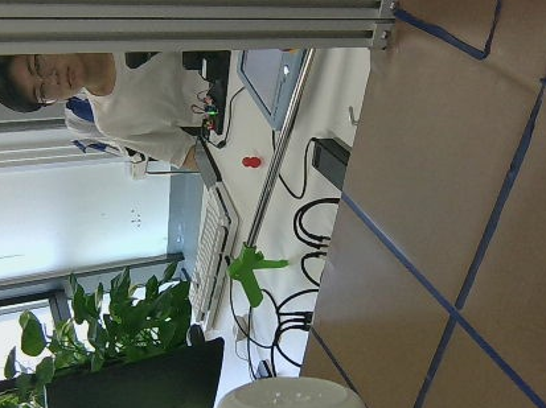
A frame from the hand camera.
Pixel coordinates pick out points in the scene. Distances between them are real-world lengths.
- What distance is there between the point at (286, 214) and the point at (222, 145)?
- 0.33 meters
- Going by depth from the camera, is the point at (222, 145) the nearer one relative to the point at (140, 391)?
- no
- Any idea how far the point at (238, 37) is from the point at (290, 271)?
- 0.62 meters
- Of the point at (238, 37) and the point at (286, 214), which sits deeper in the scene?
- the point at (286, 214)
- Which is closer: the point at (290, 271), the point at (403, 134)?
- the point at (403, 134)
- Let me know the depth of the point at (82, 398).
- 1.03 meters
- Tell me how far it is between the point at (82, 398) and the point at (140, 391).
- 0.10 meters
